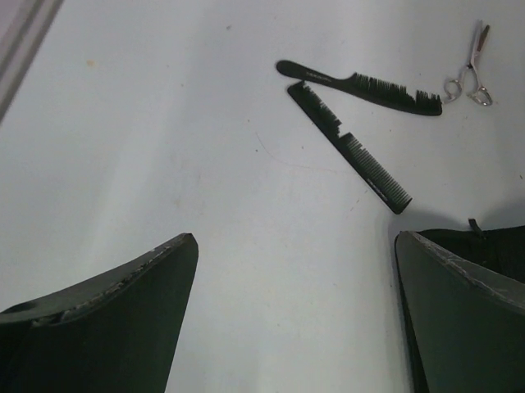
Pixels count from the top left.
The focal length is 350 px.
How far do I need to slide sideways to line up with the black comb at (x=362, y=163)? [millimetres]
71 to the right
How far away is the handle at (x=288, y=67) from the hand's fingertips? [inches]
12.1
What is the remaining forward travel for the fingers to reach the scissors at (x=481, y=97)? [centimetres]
30.8
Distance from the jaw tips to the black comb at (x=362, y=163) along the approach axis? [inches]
7.7
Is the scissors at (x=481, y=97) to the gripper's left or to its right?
right
